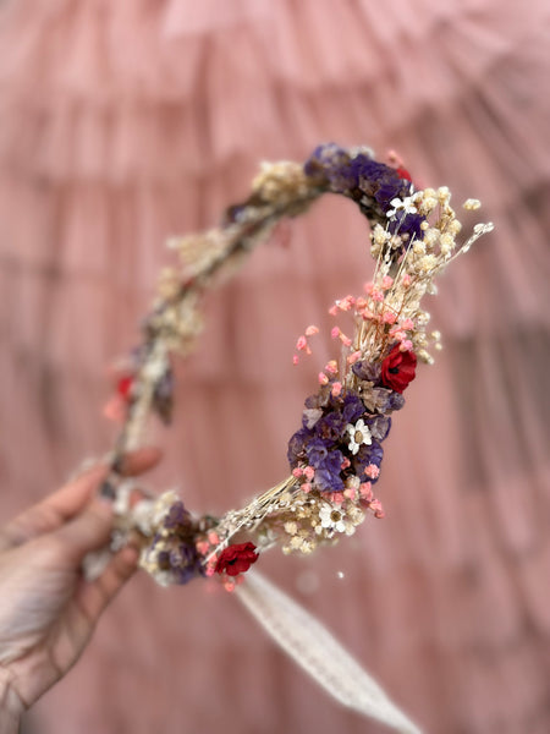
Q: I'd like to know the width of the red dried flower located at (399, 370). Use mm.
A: 16 mm.
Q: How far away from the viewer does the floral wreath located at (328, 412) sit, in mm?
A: 384 mm.
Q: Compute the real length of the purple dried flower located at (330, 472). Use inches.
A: 0.6 in.
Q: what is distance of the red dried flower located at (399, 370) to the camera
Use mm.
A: 373 mm.
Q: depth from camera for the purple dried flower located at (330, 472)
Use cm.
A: 37.5 cm.
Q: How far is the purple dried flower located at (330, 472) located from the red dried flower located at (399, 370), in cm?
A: 4.9 cm.
